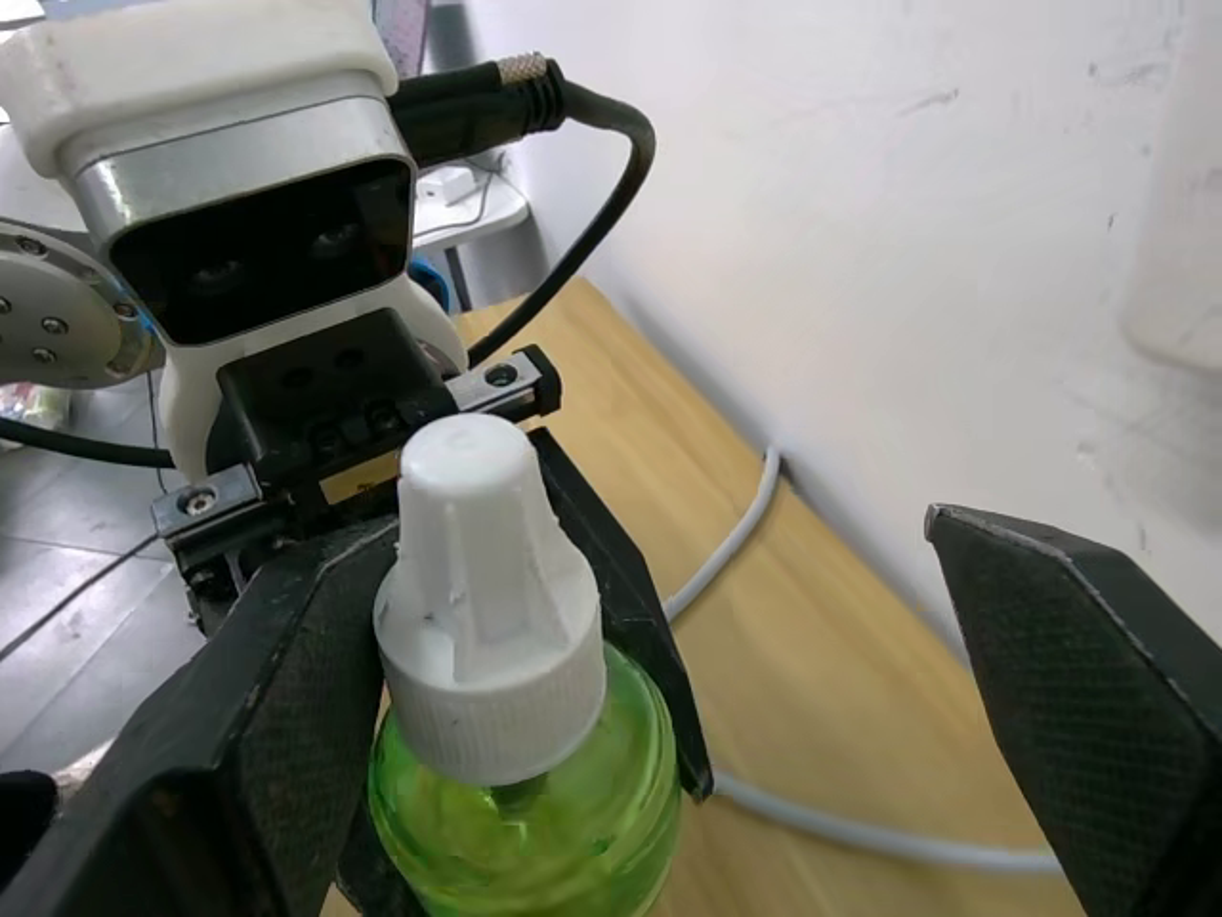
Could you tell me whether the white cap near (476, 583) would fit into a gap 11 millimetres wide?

No.

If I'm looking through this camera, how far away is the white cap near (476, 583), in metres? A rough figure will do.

0.08

